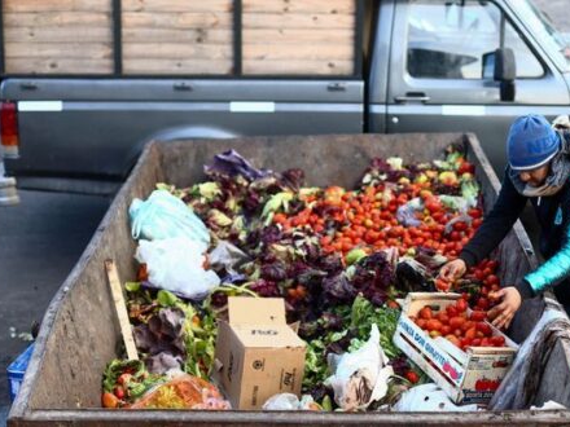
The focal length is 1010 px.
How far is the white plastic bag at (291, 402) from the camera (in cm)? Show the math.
Endpoints: (261, 406), (321, 406)
True size ≈ 28.7 cm
Size in pixels = 321 − 261 = 60 px
Depth = focal length × true size / size in pixels = 1010 × 28.7 / 60 = 483.1 cm
